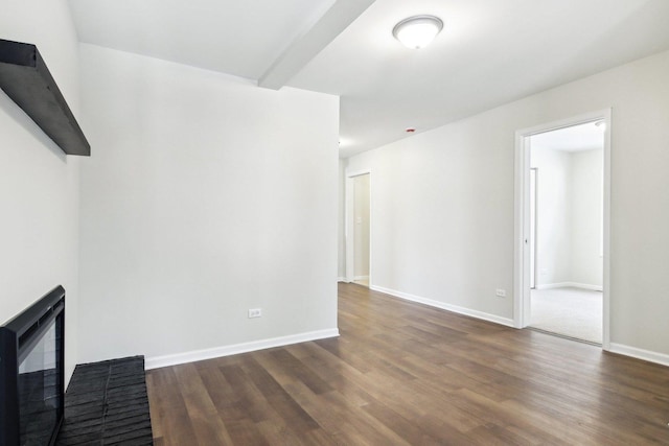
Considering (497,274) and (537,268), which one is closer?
(497,274)

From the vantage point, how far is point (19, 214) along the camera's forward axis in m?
1.35

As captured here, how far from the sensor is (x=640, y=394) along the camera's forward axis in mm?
2555

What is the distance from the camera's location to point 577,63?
326 centimetres

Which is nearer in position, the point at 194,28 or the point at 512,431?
the point at 512,431

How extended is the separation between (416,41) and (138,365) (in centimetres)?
319

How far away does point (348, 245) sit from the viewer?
7551 mm

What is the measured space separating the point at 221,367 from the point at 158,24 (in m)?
2.68

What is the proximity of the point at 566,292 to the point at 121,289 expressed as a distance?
678cm

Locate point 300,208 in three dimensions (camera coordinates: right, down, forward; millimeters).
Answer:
(-353, -152, 3822)

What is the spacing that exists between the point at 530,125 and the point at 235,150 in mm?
3199

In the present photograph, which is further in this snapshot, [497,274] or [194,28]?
[497,274]

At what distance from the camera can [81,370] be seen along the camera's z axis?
8.91 feet

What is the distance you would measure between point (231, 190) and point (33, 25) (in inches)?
79.2

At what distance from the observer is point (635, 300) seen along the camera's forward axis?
10.8 ft

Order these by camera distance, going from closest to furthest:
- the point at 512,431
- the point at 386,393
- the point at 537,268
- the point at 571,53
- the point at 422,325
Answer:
the point at 512,431, the point at 386,393, the point at 571,53, the point at 422,325, the point at 537,268

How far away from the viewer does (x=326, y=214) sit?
3.97m

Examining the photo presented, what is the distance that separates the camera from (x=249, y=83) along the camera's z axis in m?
3.52

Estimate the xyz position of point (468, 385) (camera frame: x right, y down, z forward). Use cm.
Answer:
(99, 120, 271)

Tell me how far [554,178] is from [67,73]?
7.48 metres

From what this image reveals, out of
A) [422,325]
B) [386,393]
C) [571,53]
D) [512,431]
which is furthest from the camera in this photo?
[422,325]

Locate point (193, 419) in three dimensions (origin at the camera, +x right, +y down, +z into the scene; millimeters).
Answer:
(-865, 1209, 2264)

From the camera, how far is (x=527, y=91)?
3.95m
